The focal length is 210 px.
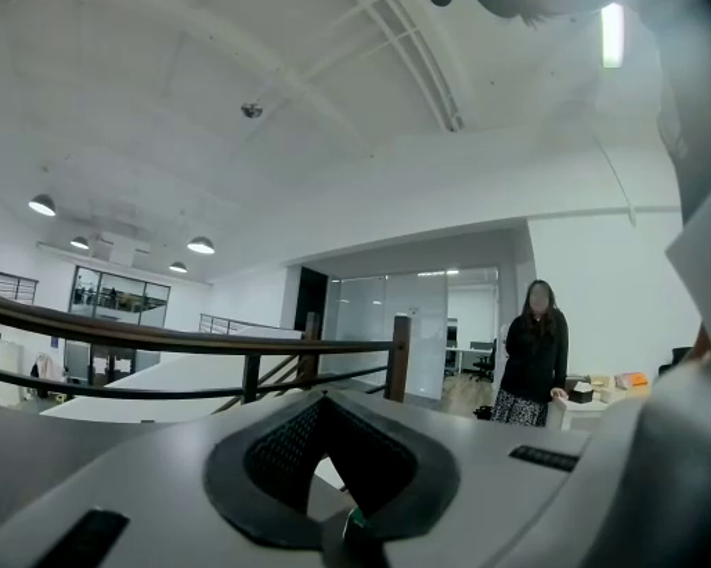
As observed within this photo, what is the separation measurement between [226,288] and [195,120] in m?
4.556

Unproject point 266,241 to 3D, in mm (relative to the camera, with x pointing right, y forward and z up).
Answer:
(-1801, 3974, 894)

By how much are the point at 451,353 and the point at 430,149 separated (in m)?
6.157

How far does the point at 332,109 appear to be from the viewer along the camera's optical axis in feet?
7.133

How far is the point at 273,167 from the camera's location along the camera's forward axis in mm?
3214

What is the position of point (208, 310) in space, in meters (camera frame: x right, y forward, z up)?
(-4.772, 5.775, -0.850)

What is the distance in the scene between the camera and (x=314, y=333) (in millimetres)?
3028

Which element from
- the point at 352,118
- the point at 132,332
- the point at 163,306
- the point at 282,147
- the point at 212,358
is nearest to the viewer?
the point at 132,332

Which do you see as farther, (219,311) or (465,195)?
(219,311)

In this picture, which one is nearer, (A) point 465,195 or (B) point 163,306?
(A) point 465,195

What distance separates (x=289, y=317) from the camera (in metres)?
3.998

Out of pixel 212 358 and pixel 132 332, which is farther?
pixel 212 358

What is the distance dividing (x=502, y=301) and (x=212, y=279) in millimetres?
7062

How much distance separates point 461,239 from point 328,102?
7.906 feet

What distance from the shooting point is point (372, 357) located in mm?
4390

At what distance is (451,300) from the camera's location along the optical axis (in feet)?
22.689

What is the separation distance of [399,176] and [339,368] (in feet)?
13.361

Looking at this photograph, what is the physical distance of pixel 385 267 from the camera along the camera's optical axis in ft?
13.760

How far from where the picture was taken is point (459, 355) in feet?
20.795

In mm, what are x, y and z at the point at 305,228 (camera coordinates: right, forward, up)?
(-822, 3336, 927)

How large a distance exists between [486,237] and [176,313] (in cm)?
772.9

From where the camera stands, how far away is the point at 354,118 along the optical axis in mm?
2319

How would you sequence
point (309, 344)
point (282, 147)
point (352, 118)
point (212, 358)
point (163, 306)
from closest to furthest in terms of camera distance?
point (309, 344) < point (212, 358) < point (352, 118) < point (282, 147) < point (163, 306)
